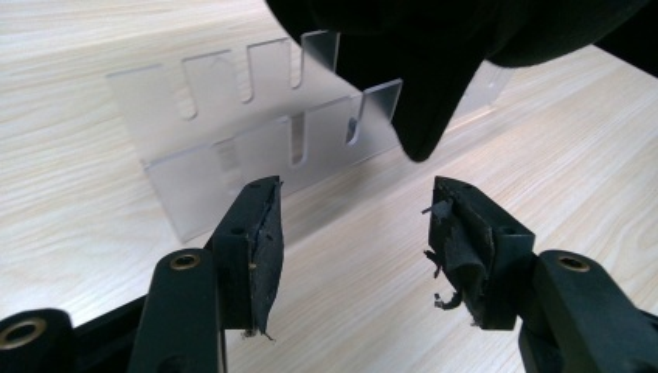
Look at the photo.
Prompt: I need to know: is point (514,271) nearer the camera than point (79,173) is? Reply YES or NO.
Response: YES.

Prompt: From this vantage point, how far off is point (340,118) in inches?
Response: I'd estimate 7.5 in.

Prompt: Looking at this photo, what's the depth of point (559,243) in inches?
Response: Its depth is about 9.0 in.

Prompt: What depth does the camera see point (95,165) at in inches?
Response: The depth is 8.6 in.

